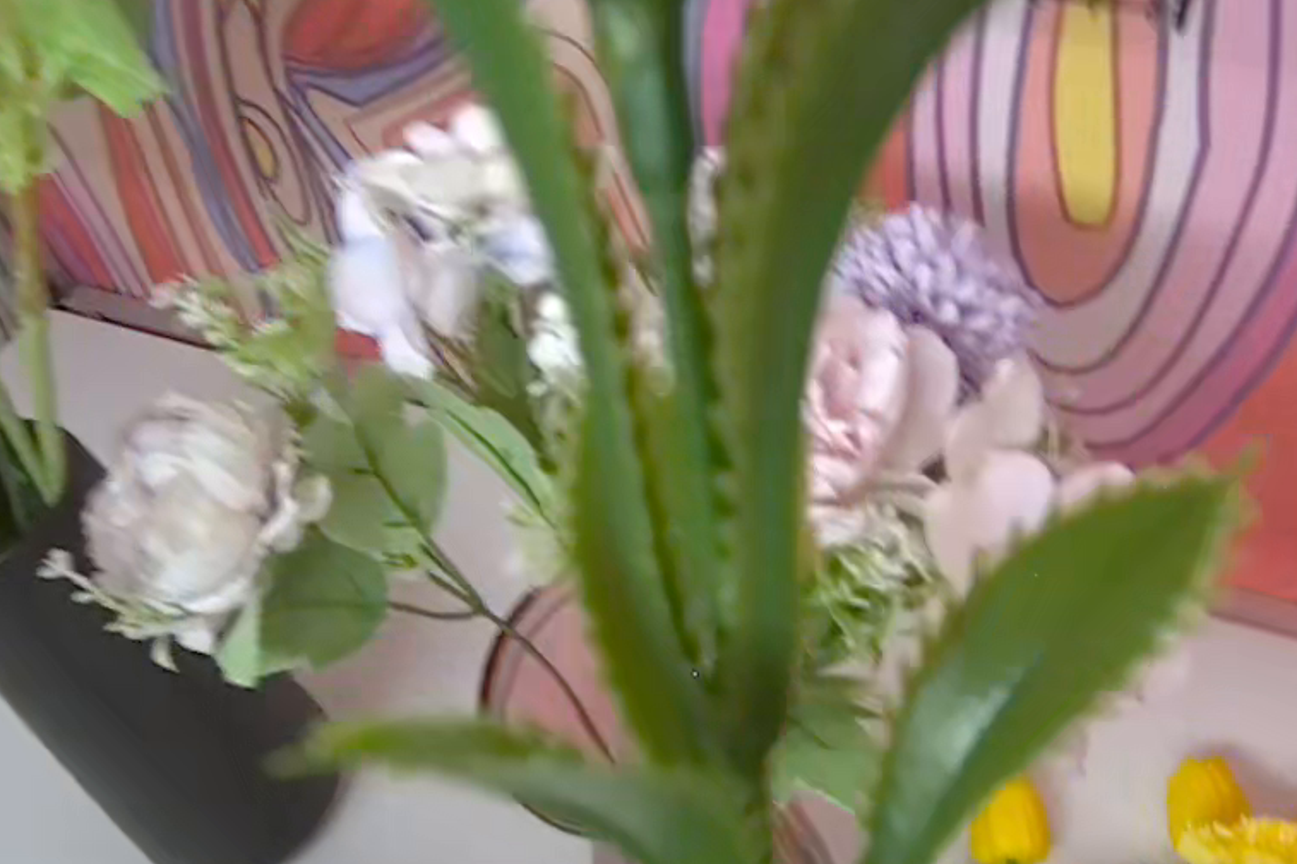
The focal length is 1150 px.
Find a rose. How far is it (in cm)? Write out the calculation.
Pixel: (209, 503)
Edges: (120, 446), (267, 566)
Span in pixels = √((267 − 120)² + (566 − 446)²) = 190 px
Physical span ≈ 4.9 cm
Depth = focal length × physical span ÷ span in pixels = 1150 × 4.9 ÷ 190 = 29.7 cm
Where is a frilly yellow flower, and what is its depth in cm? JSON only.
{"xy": [1237, 852], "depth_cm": 46.7}
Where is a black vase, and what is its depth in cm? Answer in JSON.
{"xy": [163, 738], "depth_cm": 48.5}
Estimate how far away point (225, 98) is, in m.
0.667
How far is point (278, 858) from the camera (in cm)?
55.4
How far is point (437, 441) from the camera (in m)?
0.335
